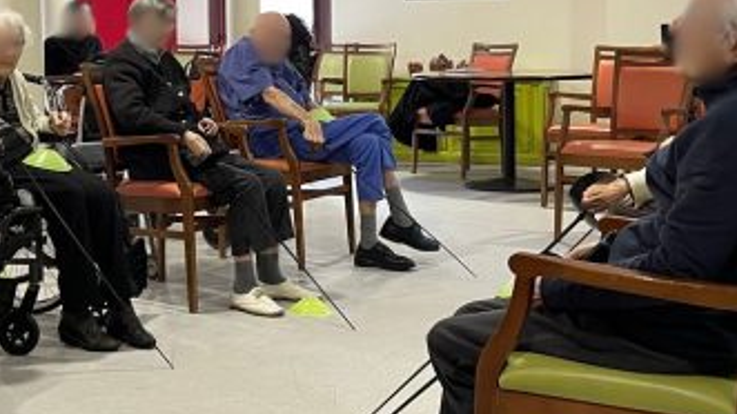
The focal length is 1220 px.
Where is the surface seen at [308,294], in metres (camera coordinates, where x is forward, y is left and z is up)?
(4.70, 0.23, -0.33)

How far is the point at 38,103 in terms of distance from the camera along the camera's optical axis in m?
4.40

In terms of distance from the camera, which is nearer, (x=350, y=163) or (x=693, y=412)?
(x=693, y=412)

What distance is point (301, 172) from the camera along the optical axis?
16.7 feet

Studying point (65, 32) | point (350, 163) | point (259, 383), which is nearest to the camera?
point (259, 383)

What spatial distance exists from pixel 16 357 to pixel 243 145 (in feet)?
5.24

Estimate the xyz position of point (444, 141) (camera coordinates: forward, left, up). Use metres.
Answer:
(9.52, -0.57, 0.51)

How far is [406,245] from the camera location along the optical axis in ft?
19.2

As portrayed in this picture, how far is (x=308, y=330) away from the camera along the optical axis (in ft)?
14.0

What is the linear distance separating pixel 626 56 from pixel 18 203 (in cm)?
343

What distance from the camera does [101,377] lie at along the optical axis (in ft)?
12.0

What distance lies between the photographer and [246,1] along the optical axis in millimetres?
9648

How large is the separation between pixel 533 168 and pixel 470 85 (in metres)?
1.12

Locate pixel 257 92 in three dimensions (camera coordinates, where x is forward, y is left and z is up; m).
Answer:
(5.19, 0.48, 0.49)

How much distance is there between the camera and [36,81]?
4994mm

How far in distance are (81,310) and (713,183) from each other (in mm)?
2474

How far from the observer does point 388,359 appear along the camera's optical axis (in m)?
3.92

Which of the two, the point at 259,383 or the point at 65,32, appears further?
the point at 65,32

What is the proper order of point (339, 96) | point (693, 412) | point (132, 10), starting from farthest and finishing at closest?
point (339, 96)
point (132, 10)
point (693, 412)

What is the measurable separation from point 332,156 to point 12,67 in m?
1.74

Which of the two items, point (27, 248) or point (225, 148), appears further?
point (225, 148)

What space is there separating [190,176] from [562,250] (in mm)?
2173

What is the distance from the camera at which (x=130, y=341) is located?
4.00 meters
